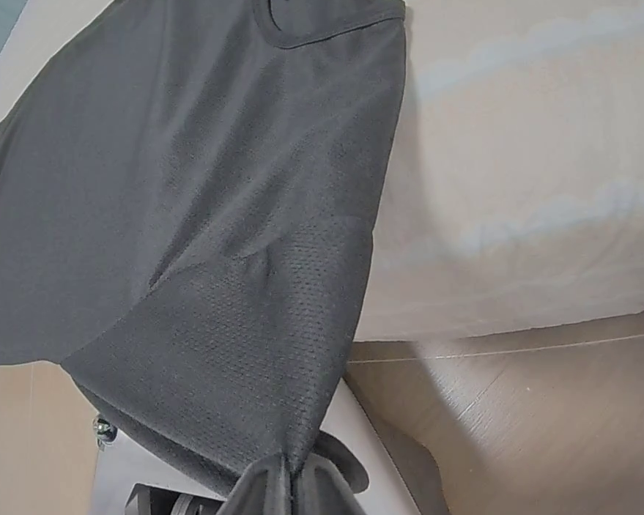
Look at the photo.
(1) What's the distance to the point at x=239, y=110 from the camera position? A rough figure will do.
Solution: Approximately 0.20 m.
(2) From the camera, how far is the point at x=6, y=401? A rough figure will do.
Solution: Approximately 1.15 m.
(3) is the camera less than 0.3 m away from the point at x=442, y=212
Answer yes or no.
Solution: Yes.
